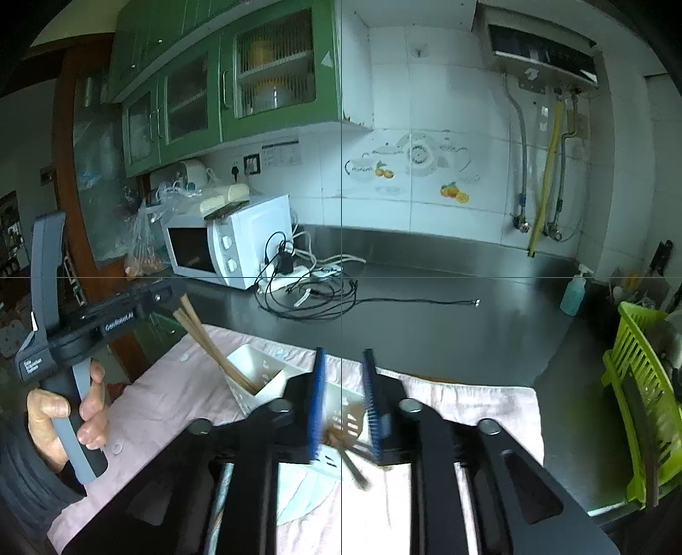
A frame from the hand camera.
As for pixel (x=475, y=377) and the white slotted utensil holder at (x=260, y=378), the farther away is pixel (x=475, y=377).
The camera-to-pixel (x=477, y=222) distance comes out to 77 cm.
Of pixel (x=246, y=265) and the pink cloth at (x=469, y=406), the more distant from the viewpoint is pixel (x=246, y=265).
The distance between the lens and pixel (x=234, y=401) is 41 cm.
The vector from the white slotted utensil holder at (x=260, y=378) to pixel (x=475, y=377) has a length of 40 cm.
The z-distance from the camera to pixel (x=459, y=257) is 83 cm.
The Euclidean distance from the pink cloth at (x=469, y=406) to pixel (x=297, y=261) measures 68 cm.
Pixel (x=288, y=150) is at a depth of 88 cm.
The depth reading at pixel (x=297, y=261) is 87 cm.
